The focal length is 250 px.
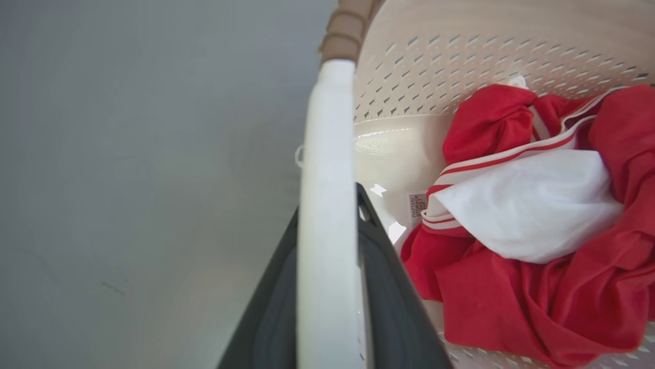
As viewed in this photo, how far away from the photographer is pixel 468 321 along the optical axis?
0.506 feet

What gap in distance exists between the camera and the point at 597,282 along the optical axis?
0.121m

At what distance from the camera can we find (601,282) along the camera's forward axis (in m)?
0.120

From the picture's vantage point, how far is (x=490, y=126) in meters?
0.200

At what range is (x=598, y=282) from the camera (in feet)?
0.397

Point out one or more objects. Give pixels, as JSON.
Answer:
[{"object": "white handle", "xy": [328, 128]}]

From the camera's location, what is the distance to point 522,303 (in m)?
0.147
